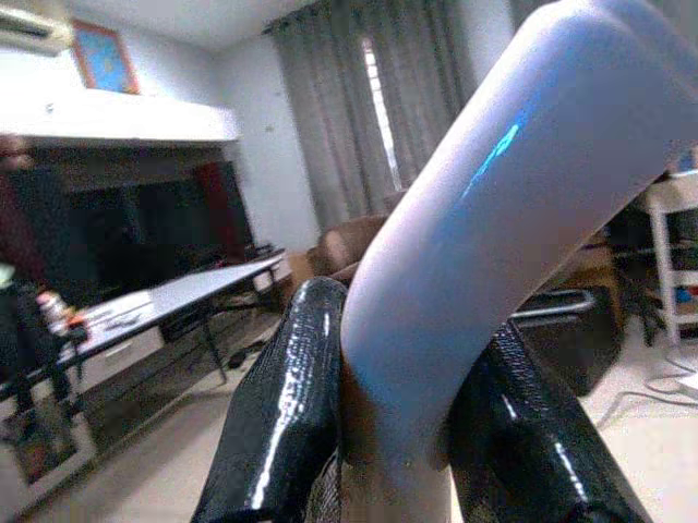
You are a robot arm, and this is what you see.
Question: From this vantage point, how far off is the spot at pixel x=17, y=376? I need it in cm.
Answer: About 97.0 centimeters

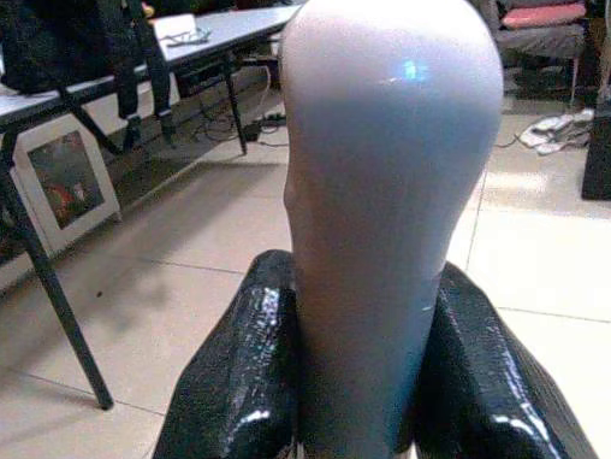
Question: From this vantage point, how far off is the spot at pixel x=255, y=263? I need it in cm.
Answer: About 8.1 centimeters

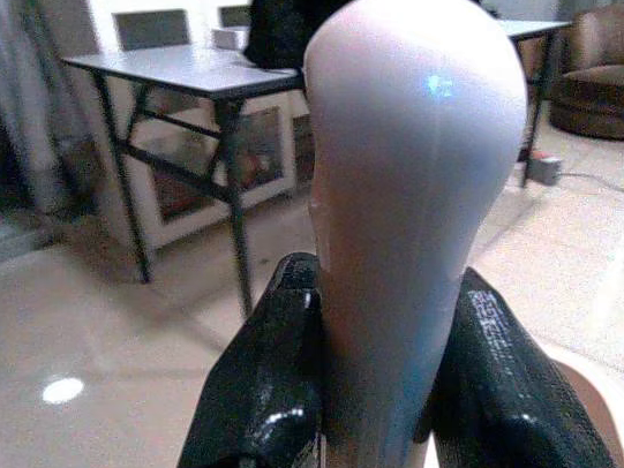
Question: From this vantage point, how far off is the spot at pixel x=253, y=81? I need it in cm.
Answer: About 81.0 centimeters

